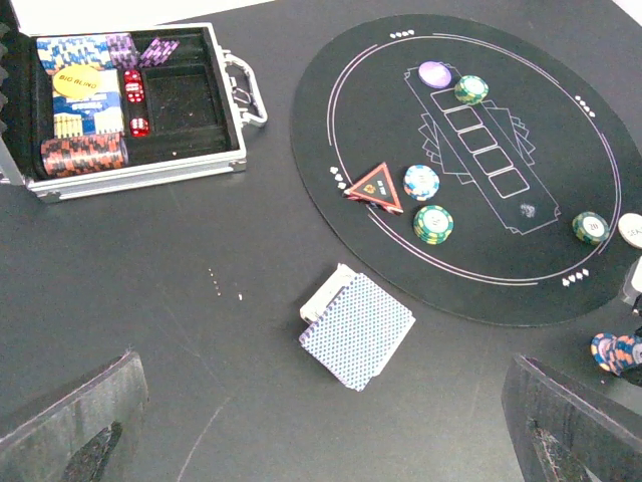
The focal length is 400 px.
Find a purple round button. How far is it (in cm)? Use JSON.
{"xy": [435, 74], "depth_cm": 54.8}
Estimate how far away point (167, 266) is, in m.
0.38
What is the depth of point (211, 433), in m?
0.33
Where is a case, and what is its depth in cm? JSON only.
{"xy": [199, 110], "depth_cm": 45.7}
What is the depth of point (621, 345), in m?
0.39
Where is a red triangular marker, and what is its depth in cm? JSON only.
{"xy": [375, 190], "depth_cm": 44.1}
